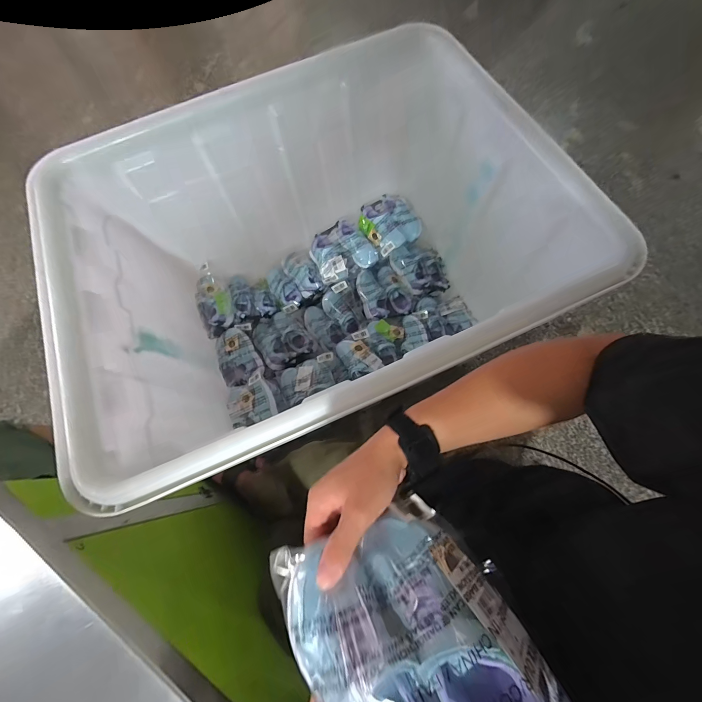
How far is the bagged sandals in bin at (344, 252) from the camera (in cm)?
105.3
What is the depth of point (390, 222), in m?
1.021
